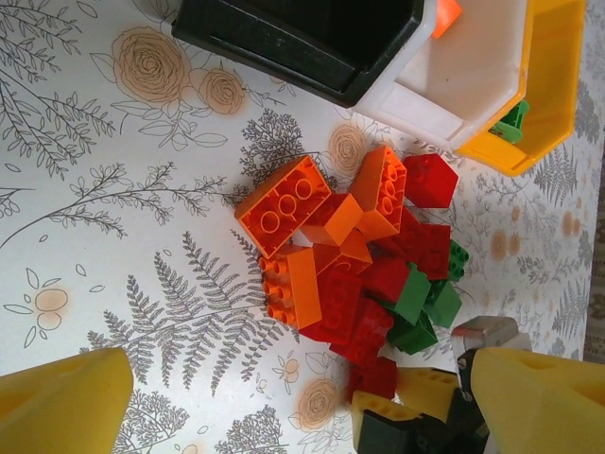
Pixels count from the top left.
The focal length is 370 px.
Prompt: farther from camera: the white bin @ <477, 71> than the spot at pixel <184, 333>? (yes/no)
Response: yes

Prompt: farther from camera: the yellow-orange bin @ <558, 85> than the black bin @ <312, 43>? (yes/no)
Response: yes

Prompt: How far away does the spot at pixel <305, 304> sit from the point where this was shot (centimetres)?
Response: roughly 22.8 centimetres

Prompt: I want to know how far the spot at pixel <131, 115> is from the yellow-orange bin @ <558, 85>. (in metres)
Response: roughly 0.388 metres

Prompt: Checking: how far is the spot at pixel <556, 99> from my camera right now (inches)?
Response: roughly 14.2 inches

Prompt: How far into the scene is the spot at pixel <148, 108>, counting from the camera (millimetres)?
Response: roughly 197 millimetres

